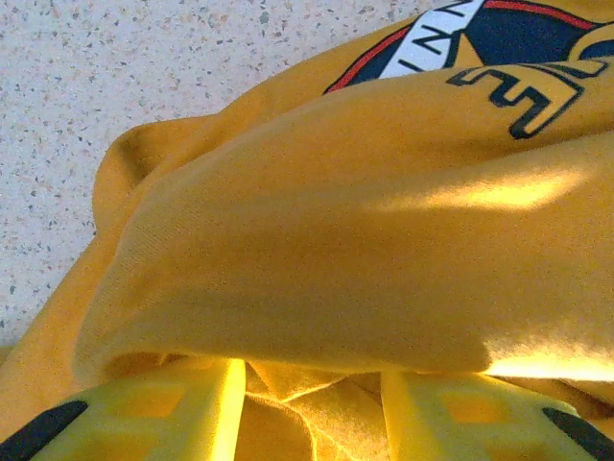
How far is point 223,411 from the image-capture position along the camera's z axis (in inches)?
2.93

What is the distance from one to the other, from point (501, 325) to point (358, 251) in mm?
30

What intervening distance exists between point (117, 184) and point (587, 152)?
0.503 feet

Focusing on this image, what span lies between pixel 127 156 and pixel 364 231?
0.388 ft

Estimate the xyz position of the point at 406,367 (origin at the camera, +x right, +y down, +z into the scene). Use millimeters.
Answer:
(19, 26, 71)

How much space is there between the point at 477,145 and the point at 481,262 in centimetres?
3.0

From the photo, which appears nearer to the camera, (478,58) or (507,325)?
(507,325)

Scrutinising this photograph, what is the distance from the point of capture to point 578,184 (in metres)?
0.078

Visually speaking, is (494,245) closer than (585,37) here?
Yes

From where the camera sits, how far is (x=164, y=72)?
0.169 meters

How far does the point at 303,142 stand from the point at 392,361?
5.1cm

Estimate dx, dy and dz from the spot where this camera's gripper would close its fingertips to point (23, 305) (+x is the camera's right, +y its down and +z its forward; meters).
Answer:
(-0.142, 0.003, 0.090)

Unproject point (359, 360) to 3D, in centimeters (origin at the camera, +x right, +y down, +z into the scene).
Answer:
(1.0, 2.5, 7.0)

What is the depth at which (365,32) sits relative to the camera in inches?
6.15

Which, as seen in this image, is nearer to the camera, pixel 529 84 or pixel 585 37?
pixel 529 84

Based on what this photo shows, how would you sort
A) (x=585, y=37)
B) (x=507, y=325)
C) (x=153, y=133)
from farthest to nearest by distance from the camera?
(x=153, y=133) → (x=585, y=37) → (x=507, y=325)

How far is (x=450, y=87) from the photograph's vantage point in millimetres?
89

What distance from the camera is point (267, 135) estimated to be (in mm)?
91

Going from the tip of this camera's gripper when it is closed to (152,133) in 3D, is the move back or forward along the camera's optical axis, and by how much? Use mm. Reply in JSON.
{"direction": "forward", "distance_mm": 68}

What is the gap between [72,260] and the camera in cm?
17.9

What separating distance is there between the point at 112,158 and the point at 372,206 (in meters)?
0.118

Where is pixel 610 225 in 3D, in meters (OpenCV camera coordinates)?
(0.062, -0.001, 0.076)

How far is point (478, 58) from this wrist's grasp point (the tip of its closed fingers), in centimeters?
11.9

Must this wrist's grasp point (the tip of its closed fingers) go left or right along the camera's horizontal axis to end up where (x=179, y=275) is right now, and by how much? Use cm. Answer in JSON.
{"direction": "left", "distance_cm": 2.8}

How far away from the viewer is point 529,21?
133 mm

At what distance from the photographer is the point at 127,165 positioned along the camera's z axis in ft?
0.495

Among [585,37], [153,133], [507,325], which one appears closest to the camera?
[507,325]
